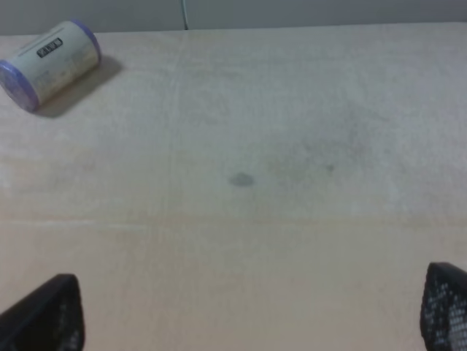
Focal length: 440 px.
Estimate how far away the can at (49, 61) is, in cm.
53.6
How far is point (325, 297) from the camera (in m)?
0.385
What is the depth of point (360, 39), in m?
0.647
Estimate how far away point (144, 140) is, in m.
0.518
